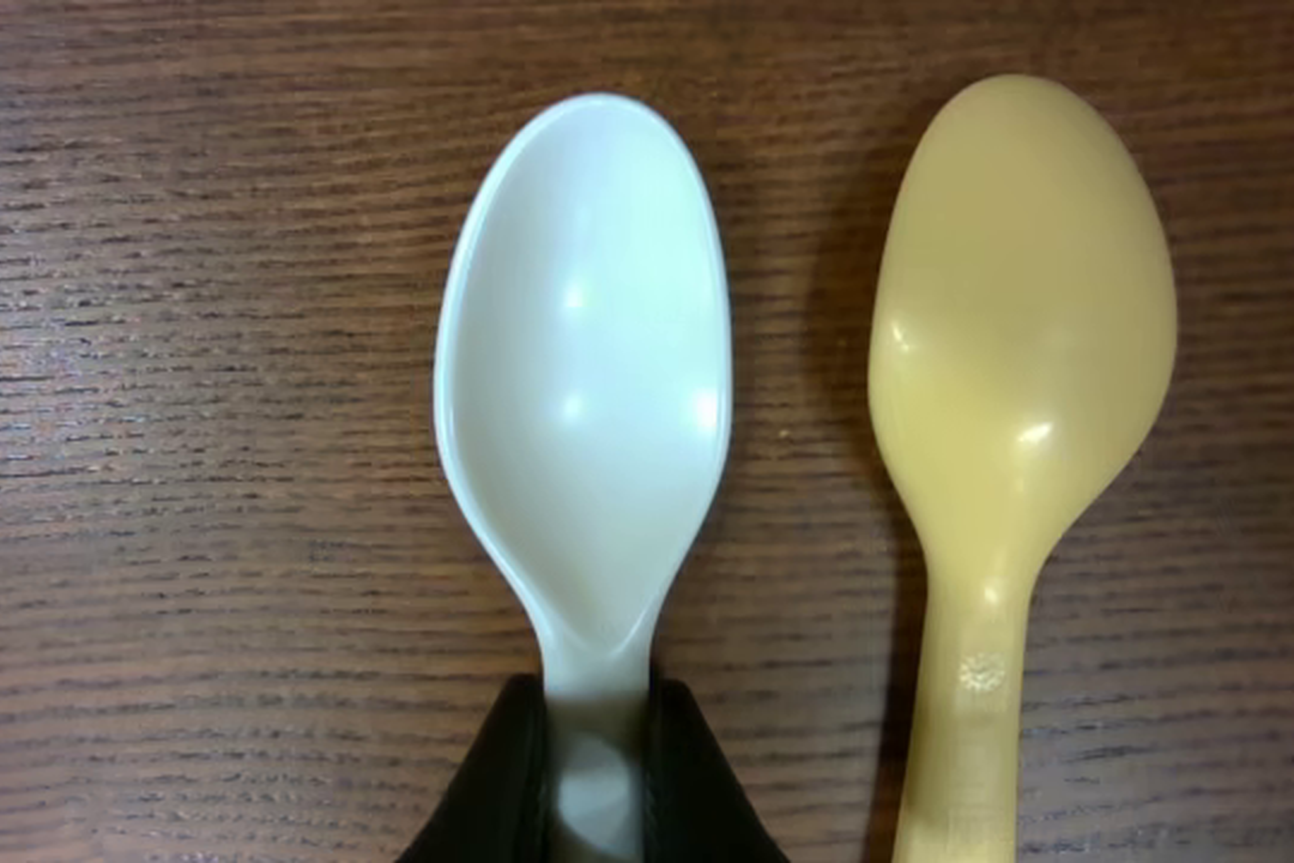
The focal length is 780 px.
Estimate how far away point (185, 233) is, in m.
0.091
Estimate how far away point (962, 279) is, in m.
0.082
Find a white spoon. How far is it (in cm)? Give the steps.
Pixel: (583, 336)
Edges: (449, 478), (717, 478)
Span in the image = 717 - 449 = 268 px
Physical span ~ 3.0 cm
Depth = focal length * physical span / span in the image = 780 * 3.0 / 268 = 8.7 cm
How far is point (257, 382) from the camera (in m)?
0.094
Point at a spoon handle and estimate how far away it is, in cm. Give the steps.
Pixel: (962, 775)
Edges: (913, 721), (1016, 726)
Span in the image = sqrt((1016 - 913)**2 + (726 - 721)**2) = 103 px
Physical span ~ 1.2 cm
Depth = focal length * physical span / span in the image = 780 * 1.2 / 103 = 9.1 cm
